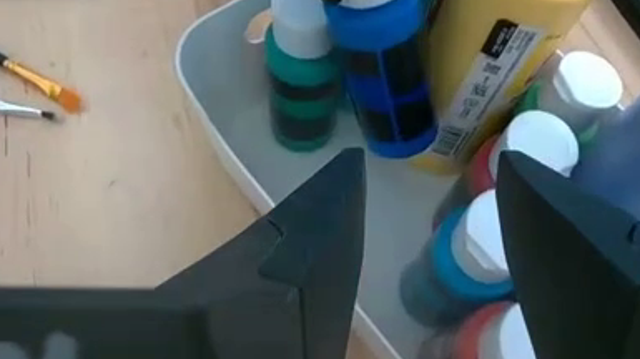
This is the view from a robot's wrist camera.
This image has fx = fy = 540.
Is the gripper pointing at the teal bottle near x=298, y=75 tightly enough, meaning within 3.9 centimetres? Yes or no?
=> no
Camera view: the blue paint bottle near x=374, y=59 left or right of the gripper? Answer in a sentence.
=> In the photo, the blue paint bottle near x=374, y=59 is found to the left of the gripper.
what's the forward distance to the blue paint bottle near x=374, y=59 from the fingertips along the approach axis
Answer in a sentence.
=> The axial distance from the jaws to the blue paint bottle near x=374, y=59 is 9 centimetres.
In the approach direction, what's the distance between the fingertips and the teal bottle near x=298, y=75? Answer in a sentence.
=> Counting only the direction the gripper points, the teal bottle near x=298, y=75 is ahead of the jaw tips by 12 centimetres.
